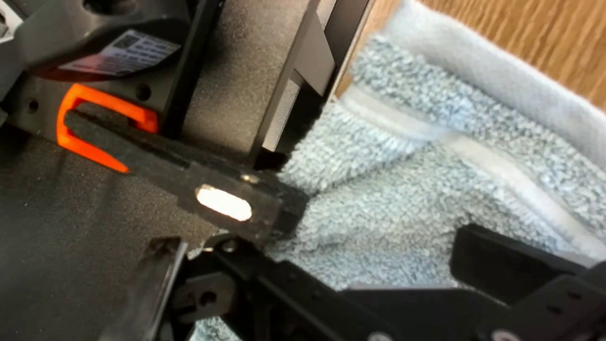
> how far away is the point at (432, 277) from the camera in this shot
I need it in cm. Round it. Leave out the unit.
14
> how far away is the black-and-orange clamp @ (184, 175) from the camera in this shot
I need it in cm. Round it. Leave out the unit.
11
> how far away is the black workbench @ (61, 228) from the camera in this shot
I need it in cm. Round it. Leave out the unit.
18
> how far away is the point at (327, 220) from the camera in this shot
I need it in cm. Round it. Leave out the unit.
13
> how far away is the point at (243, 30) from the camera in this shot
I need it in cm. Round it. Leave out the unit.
15
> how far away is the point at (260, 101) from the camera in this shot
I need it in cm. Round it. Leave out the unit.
15
